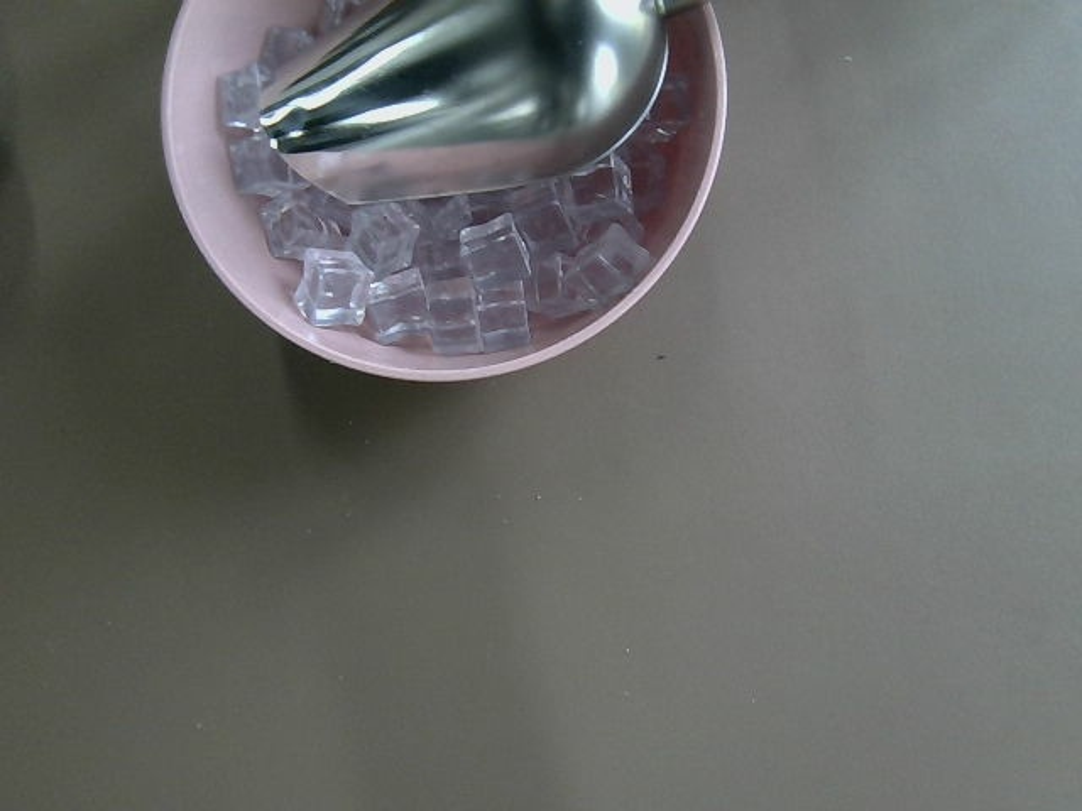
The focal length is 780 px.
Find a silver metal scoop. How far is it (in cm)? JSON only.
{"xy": [459, 76], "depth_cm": 25.8}
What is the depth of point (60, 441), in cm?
36.9
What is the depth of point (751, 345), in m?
0.352
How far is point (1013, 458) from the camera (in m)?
0.342
